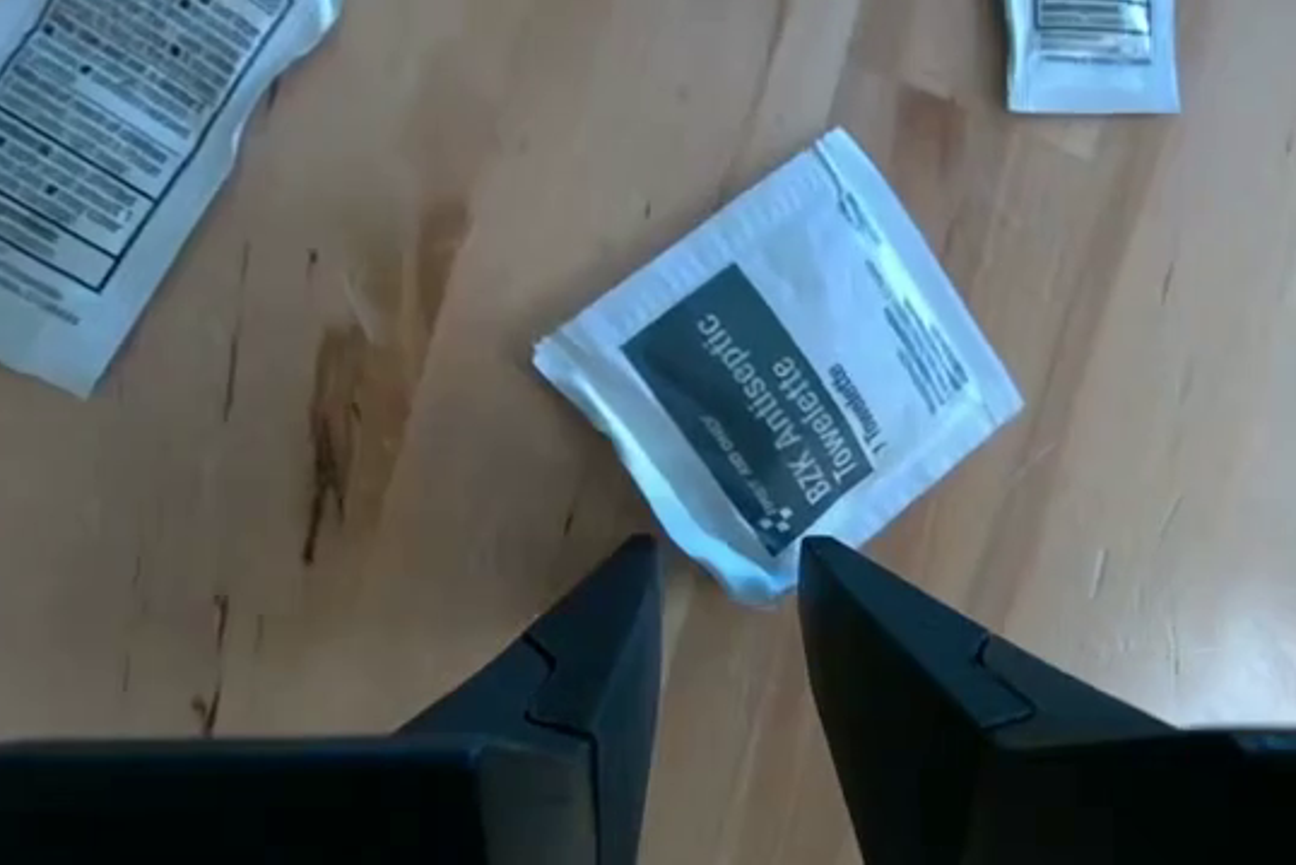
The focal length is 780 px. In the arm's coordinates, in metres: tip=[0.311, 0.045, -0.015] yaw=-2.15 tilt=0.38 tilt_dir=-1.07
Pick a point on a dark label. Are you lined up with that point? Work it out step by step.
Dark label: pixel (808, 386)
Where the gripper would land: (743, 566)
Offset right in the image ≈ 0.007 m
Offset up in the image ≈ 0.025 m
Image right, in the arm's axes = (cos(yaw), sin(yaw)) = (cos(-2.15), sin(-2.15)) = (-0.547, -0.837)
Image up, in the arm's axes = (-sin(yaw), cos(yaw)) = (0.837, -0.547)
Move = offset right * image right + offset up * image up = 0.007 * (-0.547, -0.837) + 0.025 * (0.837, -0.547) = (0.017, -0.020) m
New position = tip + move = (0.311, 0.045) + (0.017, -0.020) = (0.328, 0.025) m
Length of the move = sqrt(0.017^2 + (-0.020)^2) = 0.026 m
Lined up (within 0.02 m)? 0.026 >= 0.02, so no
